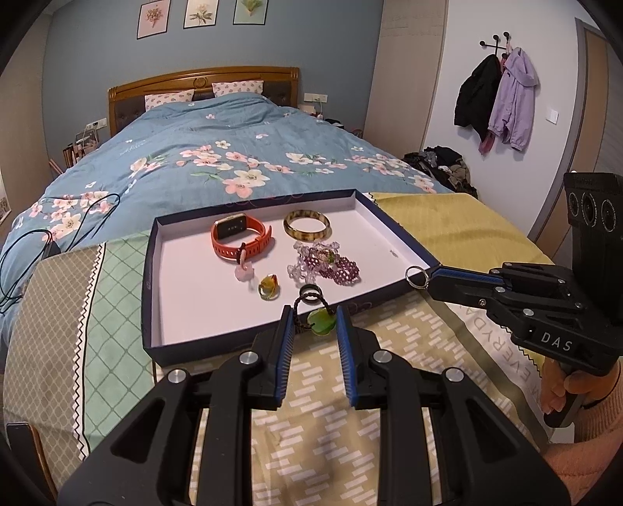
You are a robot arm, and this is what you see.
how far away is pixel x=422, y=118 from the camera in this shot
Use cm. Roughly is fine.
roughly 173 centimeters
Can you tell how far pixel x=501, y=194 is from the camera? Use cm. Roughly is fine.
roughly 125 centimeters
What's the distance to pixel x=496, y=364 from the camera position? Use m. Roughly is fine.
roughly 0.18 meters
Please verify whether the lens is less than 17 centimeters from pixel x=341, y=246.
no
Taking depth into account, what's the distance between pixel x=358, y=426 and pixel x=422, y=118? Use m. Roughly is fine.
roughly 2.25 meters
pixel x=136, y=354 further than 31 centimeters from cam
no
